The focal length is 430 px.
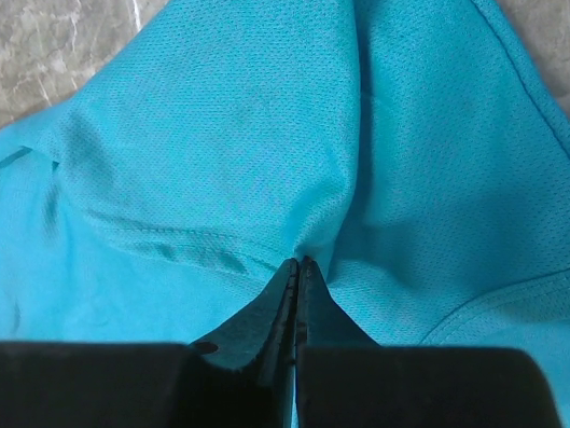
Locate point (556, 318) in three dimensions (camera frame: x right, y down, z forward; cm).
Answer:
(8.1, 3.1, 12.0)

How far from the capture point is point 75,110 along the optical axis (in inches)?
6.99

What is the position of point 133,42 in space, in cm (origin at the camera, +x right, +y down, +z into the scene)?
(-5.2, -5.8, 14.8)

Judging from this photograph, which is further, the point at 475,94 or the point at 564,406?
the point at 564,406

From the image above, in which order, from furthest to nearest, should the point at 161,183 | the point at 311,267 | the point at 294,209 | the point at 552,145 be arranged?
the point at 161,183 → the point at 294,209 → the point at 311,267 → the point at 552,145

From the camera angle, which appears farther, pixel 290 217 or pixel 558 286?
pixel 290 217

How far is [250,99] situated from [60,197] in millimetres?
146

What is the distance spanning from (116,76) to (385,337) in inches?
5.46

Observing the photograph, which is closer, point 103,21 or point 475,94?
point 475,94

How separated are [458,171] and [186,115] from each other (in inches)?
3.73

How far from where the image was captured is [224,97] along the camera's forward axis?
0.14 metres

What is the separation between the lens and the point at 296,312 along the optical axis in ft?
0.32

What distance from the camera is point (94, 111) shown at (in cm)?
17.3

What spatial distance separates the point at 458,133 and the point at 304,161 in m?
0.05

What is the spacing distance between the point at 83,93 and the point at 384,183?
12.3cm

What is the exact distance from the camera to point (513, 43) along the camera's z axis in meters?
0.10

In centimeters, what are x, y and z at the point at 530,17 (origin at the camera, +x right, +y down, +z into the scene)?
(5.9, -4.7, 9.7)

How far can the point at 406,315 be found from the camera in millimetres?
150

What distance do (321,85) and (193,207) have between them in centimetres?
8.0

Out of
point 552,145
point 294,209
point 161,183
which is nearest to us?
point 552,145

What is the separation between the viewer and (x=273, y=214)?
16.0cm

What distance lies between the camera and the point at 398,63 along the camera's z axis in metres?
0.12

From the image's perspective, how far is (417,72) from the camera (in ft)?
0.37
